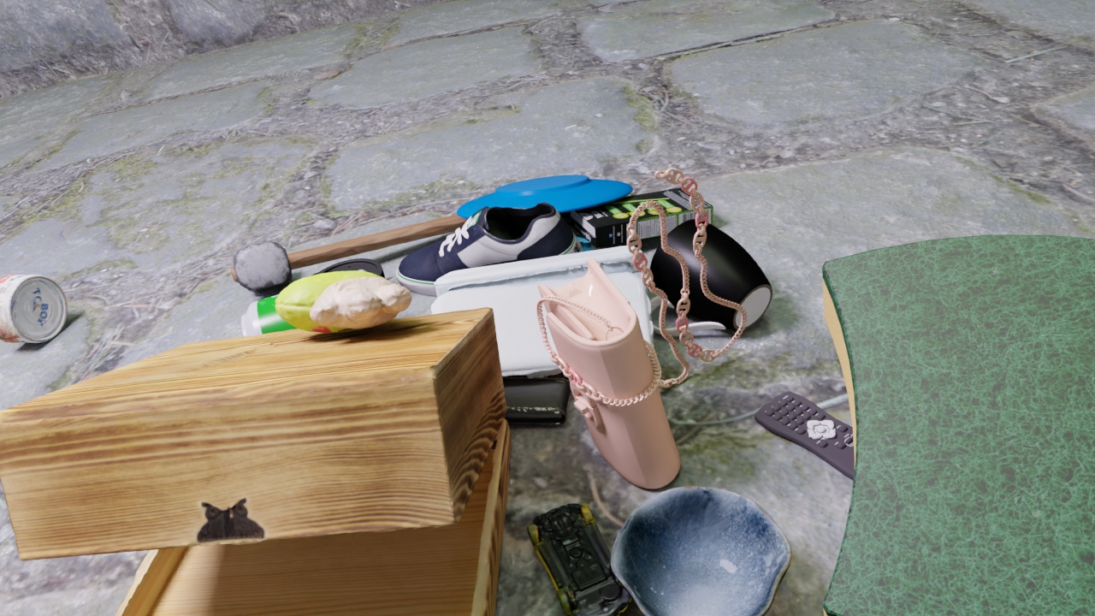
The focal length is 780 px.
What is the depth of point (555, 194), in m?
0.980
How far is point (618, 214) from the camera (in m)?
0.917
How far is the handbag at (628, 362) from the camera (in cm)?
60.3
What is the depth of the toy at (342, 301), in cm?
58.1
